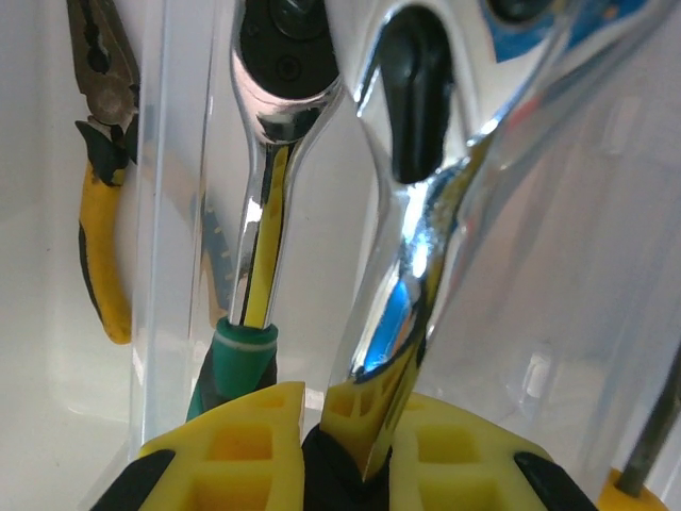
Q1. Suppose you skip the green-handled ratchet at (259, 202) except when it is farther from the camera than the pliers at (98, 229). Do you skip the green-handled ratchet at (259, 202)?
A1. yes

Q2. Suppose the green-handled ratchet at (259, 202) and the pliers at (98, 229) swapped positions. From the camera's view, which side of the pliers at (98, 229) would the green-handled ratchet at (259, 202) sit on, left or right?
A2. left

Q3. In a depth image where larger numbers mean farther from the camera, which would have the larger value, the green-handled ratchet at (259, 202) or the pliers at (98, 229)?
A3. the pliers

Q4. Relative to the pliers at (98, 229), does the gripper go toward or away from it when sliding slightly left in the camera's view?
A4. toward

